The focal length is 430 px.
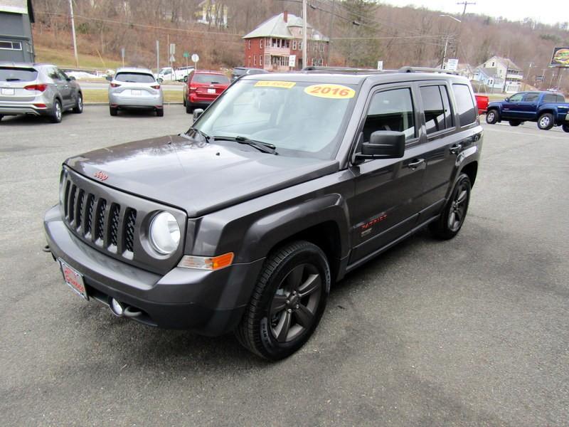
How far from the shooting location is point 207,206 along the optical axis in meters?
2.27

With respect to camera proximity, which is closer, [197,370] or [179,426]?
[179,426]

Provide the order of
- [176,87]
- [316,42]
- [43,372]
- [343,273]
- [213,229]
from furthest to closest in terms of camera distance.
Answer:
[316,42]
[176,87]
[343,273]
[43,372]
[213,229]

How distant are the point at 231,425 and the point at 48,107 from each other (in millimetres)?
11882

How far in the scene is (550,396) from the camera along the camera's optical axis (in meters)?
2.64

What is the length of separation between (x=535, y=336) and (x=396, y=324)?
105cm

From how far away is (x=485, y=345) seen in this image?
313 centimetres

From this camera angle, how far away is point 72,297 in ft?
11.3

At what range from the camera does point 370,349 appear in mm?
3018

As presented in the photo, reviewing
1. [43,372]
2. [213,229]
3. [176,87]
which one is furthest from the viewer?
[176,87]

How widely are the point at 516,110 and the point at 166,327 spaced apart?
78.8ft

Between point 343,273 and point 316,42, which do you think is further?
point 316,42

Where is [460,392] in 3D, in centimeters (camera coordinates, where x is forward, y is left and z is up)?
(264, -109, -110)

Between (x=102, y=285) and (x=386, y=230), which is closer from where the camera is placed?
(x=102, y=285)

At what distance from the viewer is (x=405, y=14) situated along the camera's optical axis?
220 feet

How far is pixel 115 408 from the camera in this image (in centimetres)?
238

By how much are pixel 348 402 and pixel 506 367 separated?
1.20 meters

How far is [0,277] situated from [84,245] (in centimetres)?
163

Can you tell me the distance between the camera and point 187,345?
2.96 metres

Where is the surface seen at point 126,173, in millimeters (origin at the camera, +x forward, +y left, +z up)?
(2621, 971, 247)

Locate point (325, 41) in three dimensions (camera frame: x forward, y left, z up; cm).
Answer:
(6675, -639, 2684)

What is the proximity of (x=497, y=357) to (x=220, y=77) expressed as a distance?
16.6 meters

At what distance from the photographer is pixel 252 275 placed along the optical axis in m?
2.41
